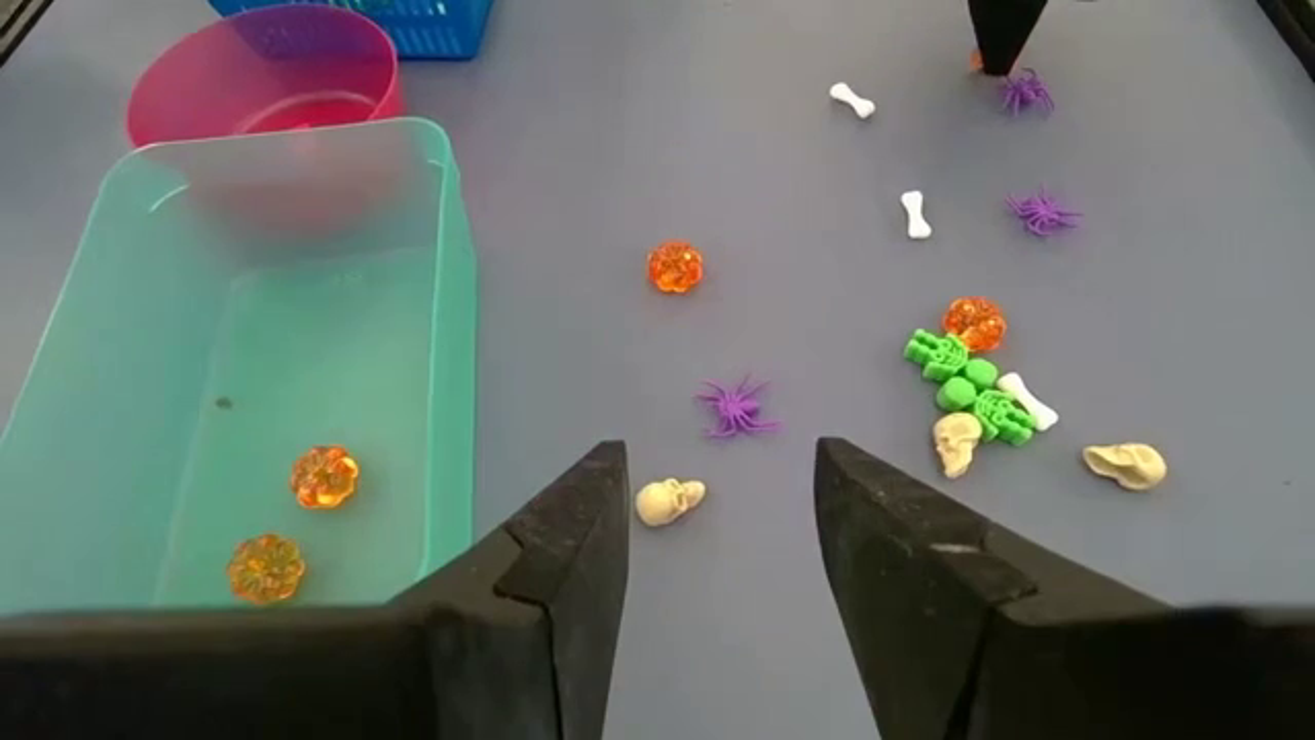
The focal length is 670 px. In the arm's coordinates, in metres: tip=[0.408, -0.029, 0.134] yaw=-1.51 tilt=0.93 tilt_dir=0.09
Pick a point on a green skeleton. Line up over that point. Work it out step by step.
Green skeleton: at (968, 385)
Where the gripper would land: (699, 642)
Offset right in the image ≈ 0.104 m
Offset up in the image ≈ 0.088 m
Image right, in the arm's axes = (cos(yaw), sin(yaw)) = (cos(-1.51), sin(-1.51)) = (0.061, -0.998)
Image up, in the arm's axes = (-sin(yaw), cos(yaw)) = (0.998, 0.061)
Move = offset right × image right + offset up × image up = 0.104 × (0.061, -0.998) + 0.088 × (0.998, 0.061) = (0.094, -0.098) m
Goal = tip + move = (0.408, -0.029) + (0.094, -0.098) = (0.502, -0.127) m
Length of the move = √(0.094² + (-0.098)²) = 0.136 m
Already lined up (within 0.02 m)? 0.136 ≥ 0.02, so no
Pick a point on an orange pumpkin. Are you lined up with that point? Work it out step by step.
Orange pumpkin: at (674, 268)
Where the gripper would land: (699, 642)
Offset right in the image ≈ -0.007 m
Offset up in the image ≈ 0.150 m
Image right, in the arm's axes = (cos(yaw), sin(yaw)) = (cos(-1.51), sin(-1.51)) = (0.061, -0.998)
Image up, in the arm's axes = (-sin(yaw), cos(yaw)) = (0.998, 0.061)
Move = offset right × image right + offset up × image up = -0.007 × (0.061, -0.998) + 0.150 × (0.998, 0.061) = (0.149, 0.016) m
Goal = tip + move = (0.408, -0.029) + (0.149, 0.016) = (0.557, -0.013) m
Length of the move = √(0.149² + 0.016²) = 0.150 m
Lined up (within 0.02 m)? 0.150 ≥ 0.02, so no
